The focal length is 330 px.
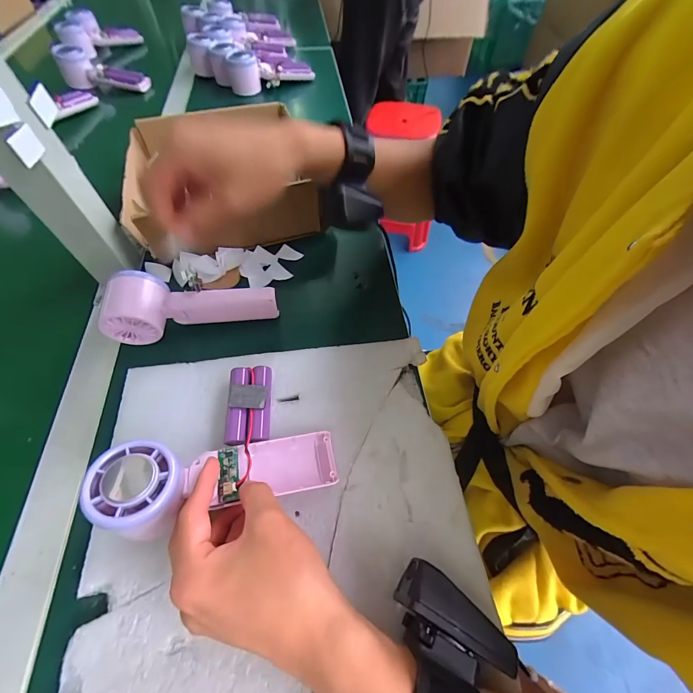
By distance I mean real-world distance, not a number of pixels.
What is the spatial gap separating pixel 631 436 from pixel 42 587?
0.408 meters

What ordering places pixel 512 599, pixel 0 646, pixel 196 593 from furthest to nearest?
pixel 512 599, pixel 0 646, pixel 196 593

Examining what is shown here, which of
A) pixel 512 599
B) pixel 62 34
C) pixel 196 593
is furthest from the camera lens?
pixel 62 34

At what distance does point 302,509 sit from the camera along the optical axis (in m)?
0.258

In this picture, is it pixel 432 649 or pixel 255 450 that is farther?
pixel 255 450

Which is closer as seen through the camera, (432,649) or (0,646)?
(432,649)

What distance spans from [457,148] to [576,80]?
10.2 cm

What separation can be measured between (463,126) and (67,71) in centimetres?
77.5

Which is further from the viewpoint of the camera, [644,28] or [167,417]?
[167,417]

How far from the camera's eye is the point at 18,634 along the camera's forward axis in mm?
224

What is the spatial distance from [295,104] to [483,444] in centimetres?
69.9

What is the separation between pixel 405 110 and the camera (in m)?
1.204

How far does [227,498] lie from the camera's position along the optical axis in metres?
0.239

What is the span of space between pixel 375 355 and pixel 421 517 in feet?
0.483

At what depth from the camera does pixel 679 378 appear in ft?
0.563

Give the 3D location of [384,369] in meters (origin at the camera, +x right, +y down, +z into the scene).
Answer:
(0.037, 0.023, 0.325)

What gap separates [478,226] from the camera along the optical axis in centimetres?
33.9

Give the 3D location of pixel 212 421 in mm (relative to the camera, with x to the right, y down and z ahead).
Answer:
(-118, 66, 292)

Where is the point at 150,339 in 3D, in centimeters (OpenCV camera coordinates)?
(-19.7, -0.7, 33.5)

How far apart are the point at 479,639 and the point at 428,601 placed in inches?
1.38

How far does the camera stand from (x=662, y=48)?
0.184m

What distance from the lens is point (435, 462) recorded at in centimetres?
27.4

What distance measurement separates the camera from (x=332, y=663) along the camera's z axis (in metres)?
0.160
